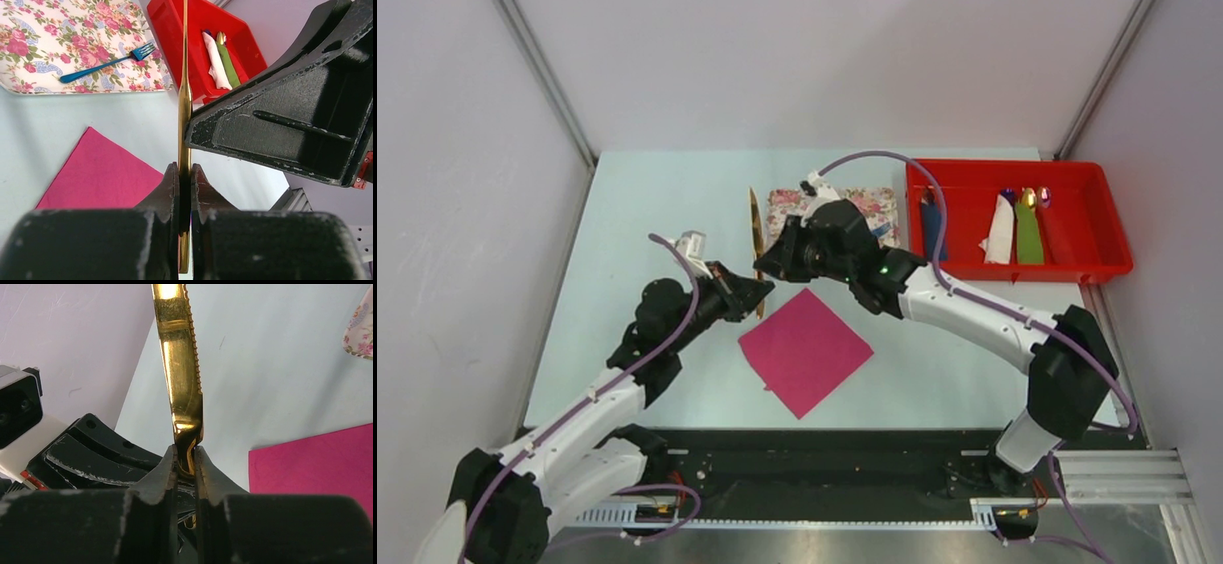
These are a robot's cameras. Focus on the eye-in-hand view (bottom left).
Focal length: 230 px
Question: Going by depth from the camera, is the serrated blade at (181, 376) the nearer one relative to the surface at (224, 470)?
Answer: yes

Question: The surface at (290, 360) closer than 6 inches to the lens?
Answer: no

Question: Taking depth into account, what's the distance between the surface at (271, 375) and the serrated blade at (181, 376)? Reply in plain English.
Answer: The Euclidean distance from the surface at (271, 375) to the serrated blade at (181, 376) measures 10.8 inches.

